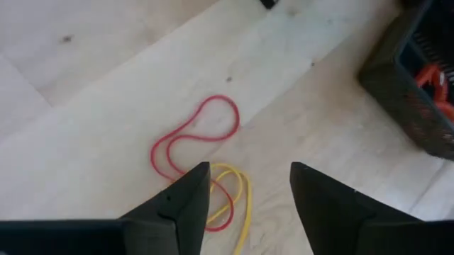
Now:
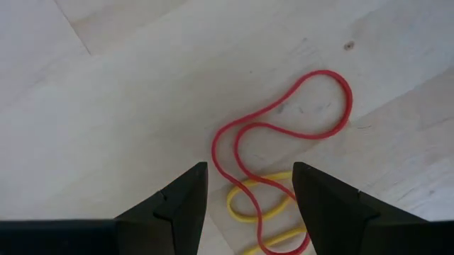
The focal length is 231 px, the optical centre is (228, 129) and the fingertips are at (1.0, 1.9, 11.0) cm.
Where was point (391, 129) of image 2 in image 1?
[268, 126]
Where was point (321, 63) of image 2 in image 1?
[213, 91]
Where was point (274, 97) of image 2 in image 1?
[188, 116]
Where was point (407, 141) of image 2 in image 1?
[280, 132]
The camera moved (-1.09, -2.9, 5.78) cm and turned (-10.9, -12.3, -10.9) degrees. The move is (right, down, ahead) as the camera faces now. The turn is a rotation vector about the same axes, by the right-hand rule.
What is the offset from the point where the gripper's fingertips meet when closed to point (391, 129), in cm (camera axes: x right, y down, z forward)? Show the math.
Same point in image 1: (268, 126)
Lens distortion: small
Corrected for the turn = (268, 126) rotated by (10.9, 12.3, 10.9) degrees = (327, 93)
Shift in x = 327 − 391 = -64 px
Pixels from centre = 327 − 228 = 99 px
Depth = (focal length × move right − pixels from centre × move ahead) ÷ shift = (231 × (-1.09) − 99 × 5.78) ÷ (-64) = (-251.79 − 572.22) ÷ (-64) = -824.01 ÷ (-64) = 12.9 cm
Right of the camera = (x − centre x) × depth ÷ focal length = (391 − 228) × 12.9 ÷ 231 = 9.1 cm
Down from the camera = (y − centre y) × depth ÷ focal length = (129 − 129) × 12.9 ÷ 231 = 0.0 cm
From the fingertips = (right, down, depth) − fingertips = (9.1, 0.0, 12.9) − (1.0, 1.9, 11.0) = (8.1, -1.9, 1.9) cm
Would closing now pinch that exact spot? no
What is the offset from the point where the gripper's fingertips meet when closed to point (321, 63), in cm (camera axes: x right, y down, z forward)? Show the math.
Same point in image 1: (213, 91)
Lens distortion: small
Corrected for the turn = (213, 91) rotated by (10.9, 12.3, 10.9) degrees = (276, 46)
Shift in x = 276 − 321 = -45 px
Pixels from centre = 276 − 228 = 48 px
Depth = (focal length × move right − pixels from centre × move ahead) ÷ shift = (231 × (-1.09) − 48 × 5.78) ÷ (-45) = (-251.79 − 277.44) ÷ (-45) = -529.23 ÷ (-45) = 11.8 cm
Right of the camera = (x − centre x) × depth ÷ focal length = (321 − 228) × 11.8 ÷ 231 = 4.8 cm
Down from the camera = (y − centre y) × depth ÷ focal length = (63 − 129) × 11.8 ÷ 231 = -3.4 cm
From the fingertips = (right, down, depth) − fingertips = (4.8, -3.4, 11.8) − (1.0, 1.9, 11.0) = (3.8, -5.3, 0.8) cm
Would closing now pinch that exact spot? no
